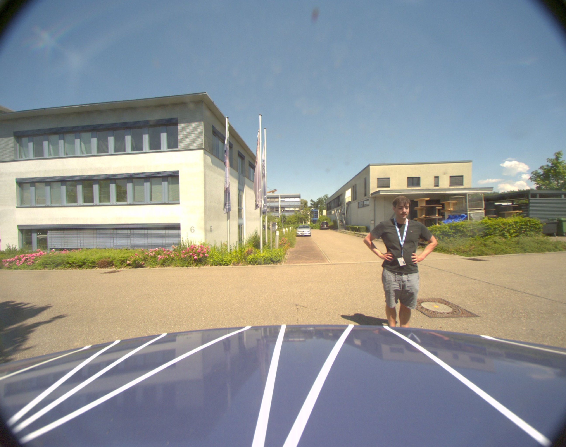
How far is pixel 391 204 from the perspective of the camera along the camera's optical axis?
26206 mm

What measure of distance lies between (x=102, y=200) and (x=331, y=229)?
36.8 metres

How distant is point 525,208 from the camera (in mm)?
15807

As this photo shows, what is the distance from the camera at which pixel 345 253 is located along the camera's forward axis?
35.0 ft

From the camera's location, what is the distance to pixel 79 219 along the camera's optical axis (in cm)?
1313

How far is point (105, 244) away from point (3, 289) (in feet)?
23.5

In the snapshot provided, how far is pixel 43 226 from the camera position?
1354cm

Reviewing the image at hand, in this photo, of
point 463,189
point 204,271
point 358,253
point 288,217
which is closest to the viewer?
point 204,271

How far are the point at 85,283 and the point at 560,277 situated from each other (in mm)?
14387

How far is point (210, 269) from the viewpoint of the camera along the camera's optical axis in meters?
8.03

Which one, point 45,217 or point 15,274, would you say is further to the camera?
point 45,217

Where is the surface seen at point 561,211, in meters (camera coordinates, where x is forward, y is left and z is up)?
(15.01, -20.99, 1.11)

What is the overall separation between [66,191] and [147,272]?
1144 centimetres

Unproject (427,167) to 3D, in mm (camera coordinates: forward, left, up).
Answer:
(25675, -18472, 7553)

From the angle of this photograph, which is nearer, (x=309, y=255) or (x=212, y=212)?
(x=309, y=255)

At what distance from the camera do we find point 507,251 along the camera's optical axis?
8559 millimetres

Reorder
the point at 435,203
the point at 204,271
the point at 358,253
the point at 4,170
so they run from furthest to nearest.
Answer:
the point at 435,203 → the point at 4,170 → the point at 358,253 → the point at 204,271

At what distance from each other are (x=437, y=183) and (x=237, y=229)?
26.0 meters

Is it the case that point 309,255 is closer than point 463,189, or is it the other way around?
point 309,255

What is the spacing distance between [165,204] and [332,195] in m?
51.6

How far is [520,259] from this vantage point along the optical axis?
25.5 ft

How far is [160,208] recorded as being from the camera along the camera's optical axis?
12319 mm

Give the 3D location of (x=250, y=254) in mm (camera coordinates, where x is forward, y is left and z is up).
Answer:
(8703, 1479, -1271)
